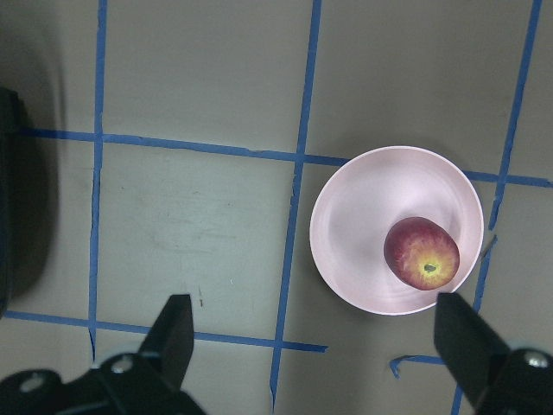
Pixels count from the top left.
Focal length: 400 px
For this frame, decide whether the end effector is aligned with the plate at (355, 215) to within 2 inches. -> No
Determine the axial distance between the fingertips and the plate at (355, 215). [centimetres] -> 32.1 centimetres
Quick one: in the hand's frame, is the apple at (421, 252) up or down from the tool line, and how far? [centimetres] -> Down: 6.2 centimetres
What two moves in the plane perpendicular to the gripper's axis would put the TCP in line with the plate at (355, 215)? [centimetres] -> Right: 6.6 centimetres and down: 3.9 centimetres
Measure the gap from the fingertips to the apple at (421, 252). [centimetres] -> 28.9 centimetres
